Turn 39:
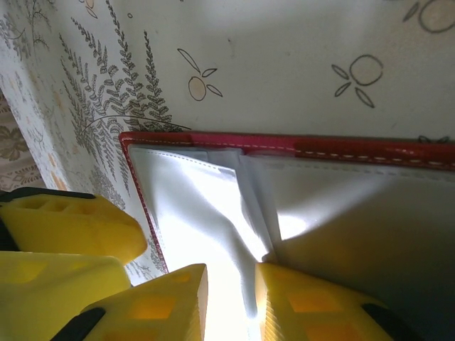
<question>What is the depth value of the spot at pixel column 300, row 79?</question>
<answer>62 mm</answer>
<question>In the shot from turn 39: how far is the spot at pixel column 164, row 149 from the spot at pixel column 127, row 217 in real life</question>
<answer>40 mm</answer>
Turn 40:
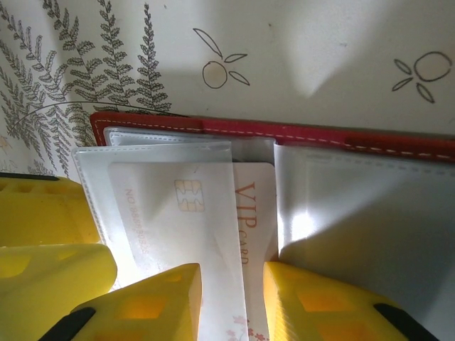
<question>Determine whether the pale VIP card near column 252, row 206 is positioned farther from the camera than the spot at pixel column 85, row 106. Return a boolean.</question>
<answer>false</answer>
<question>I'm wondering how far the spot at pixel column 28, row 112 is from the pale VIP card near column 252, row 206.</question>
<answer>147 mm</answer>
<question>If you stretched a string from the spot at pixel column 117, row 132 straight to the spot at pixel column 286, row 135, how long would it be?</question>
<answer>69 mm</answer>
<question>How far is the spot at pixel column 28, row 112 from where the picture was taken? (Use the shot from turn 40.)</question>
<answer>156 mm</answer>
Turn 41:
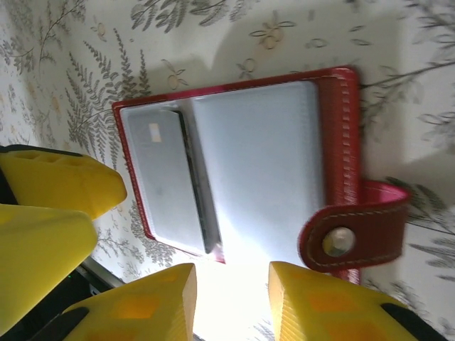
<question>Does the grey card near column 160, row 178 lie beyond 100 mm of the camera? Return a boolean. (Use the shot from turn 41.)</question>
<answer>true</answer>
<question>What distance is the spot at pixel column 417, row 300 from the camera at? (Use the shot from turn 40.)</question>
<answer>70 mm</answer>
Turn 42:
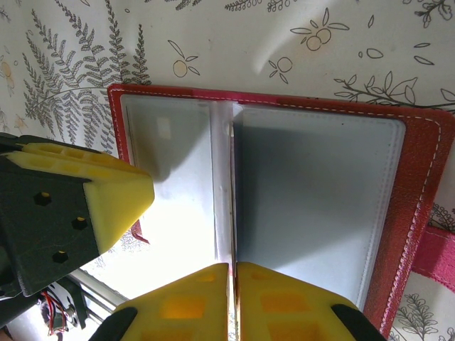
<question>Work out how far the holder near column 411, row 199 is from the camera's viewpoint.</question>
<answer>96 mm</answer>
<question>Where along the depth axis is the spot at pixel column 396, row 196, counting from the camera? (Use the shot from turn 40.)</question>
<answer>63 mm</answer>
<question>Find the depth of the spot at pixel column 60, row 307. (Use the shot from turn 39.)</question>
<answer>83 mm</answer>
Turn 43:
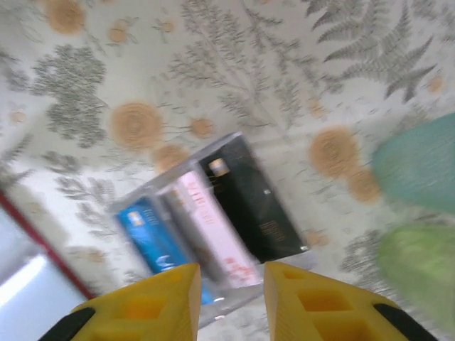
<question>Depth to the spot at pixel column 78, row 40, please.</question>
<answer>226 mm</answer>
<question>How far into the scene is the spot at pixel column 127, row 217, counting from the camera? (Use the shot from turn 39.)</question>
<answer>127 mm</answer>
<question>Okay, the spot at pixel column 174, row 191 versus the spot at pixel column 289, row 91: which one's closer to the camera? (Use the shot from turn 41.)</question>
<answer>the spot at pixel column 289, row 91</answer>
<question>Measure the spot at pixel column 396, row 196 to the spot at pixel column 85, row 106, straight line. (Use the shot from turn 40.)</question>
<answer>123 mm</answer>
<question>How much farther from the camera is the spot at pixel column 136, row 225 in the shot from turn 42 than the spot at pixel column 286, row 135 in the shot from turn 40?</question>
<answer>114 mm</answer>
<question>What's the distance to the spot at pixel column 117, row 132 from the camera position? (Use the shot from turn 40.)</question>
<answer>108 mm</answer>
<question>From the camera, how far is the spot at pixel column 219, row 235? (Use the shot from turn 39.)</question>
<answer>107 mm</answer>
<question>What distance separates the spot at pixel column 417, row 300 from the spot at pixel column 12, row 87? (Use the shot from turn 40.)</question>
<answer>205 mm</answer>
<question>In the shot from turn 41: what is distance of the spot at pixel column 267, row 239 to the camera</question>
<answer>130 mm</answer>
